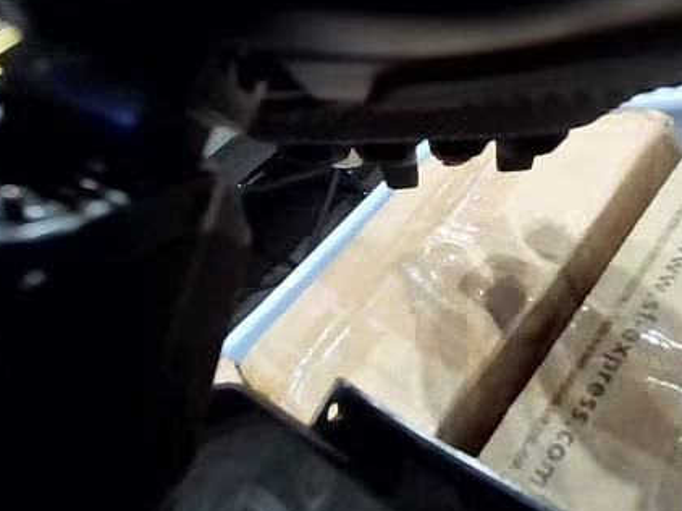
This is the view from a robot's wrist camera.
Tell me the distance from the camera to point (569, 8).
Options: 2 centimetres | 3 centimetres | 5 centimetres

5 centimetres

Tell me the distance from the camera to point (516, 214).
Options: 23 centimetres | 8 centimetres | 14 centimetres | 40 centimetres

23 centimetres

Tell me the distance from the camera to point (320, 123).
Options: 16 centimetres | 11 centimetres | 7 centimetres | 23 centimetres

7 centimetres

Tell me the distance from the camera to point (627, 372).
Options: 16 centimetres | 23 centimetres

16 centimetres

Tell me the distance from the camera to point (655, 453).
Options: 14 centimetres | 29 centimetres | 58 centimetres | 119 centimetres

14 centimetres

Tell me the distance from the camera to point (280, 466).
Options: 64 centimetres | 42 centimetres | 18 centimetres | 27 centimetres

18 centimetres

Let me know the depth of point (655, 346).
Options: 8 centimetres | 32 centimetres | 16 centimetres | 65 centimetres

16 centimetres

